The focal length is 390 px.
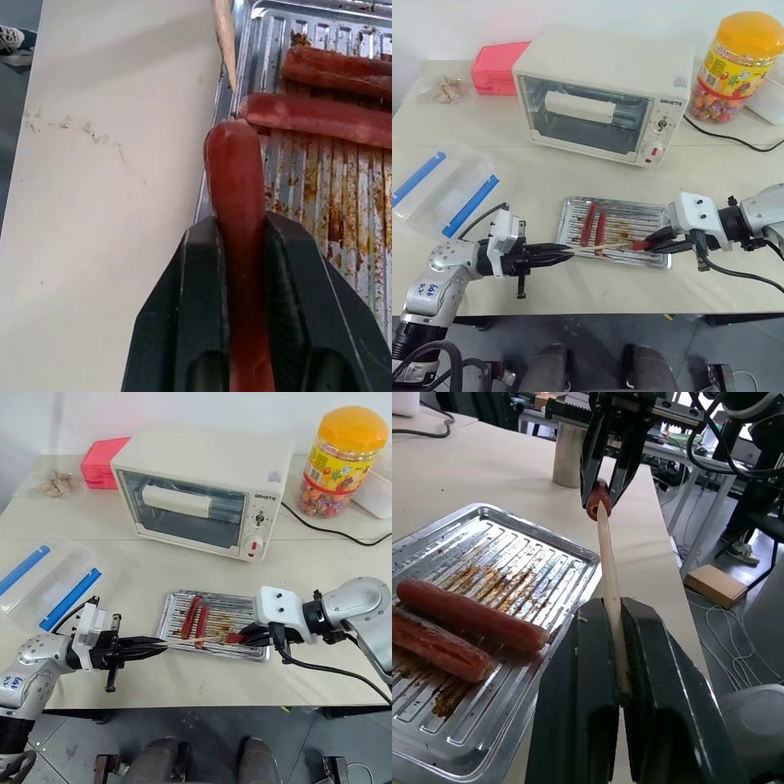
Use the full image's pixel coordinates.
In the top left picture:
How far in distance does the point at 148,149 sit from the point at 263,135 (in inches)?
2.31

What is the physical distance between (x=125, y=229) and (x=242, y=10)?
0.448 ft

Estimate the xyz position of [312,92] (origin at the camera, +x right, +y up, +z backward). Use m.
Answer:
(0.062, 0.055, -0.200)

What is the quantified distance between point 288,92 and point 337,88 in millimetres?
25

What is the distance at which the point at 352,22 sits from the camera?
0.216 metres

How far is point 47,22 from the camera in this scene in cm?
21.5

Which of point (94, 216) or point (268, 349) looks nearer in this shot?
point (268, 349)

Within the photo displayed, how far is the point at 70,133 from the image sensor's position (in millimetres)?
196

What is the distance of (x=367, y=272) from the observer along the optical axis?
0.171 m

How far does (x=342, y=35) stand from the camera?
21.4 centimetres

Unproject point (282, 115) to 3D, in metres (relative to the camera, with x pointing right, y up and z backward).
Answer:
(0.041, 0.038, -0.180)

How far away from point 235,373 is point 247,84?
0.157 meters

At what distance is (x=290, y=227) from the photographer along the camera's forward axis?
8.2cm

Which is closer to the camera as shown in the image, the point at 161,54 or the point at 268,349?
the point at 268,349

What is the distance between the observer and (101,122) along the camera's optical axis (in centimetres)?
19.9

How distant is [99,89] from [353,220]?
0.145m

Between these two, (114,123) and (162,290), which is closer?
(162,290)

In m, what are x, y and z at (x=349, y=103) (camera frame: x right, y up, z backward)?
(0.081, 0.049, -0.197)

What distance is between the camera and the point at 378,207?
0.181 m

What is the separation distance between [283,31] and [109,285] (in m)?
0.166

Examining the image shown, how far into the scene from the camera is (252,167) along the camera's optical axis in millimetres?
90
